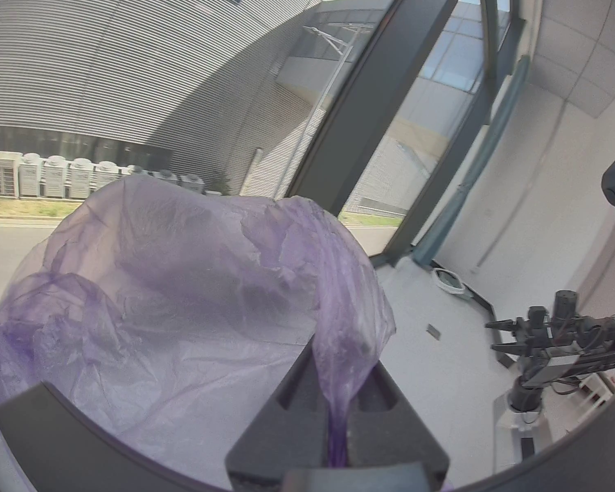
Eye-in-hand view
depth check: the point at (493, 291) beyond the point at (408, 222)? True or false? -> true
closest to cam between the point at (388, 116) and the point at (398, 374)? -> the point at (388, 116)
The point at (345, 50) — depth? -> about 42.9 centimetres
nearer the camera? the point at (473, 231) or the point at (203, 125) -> the point at (203, 125)
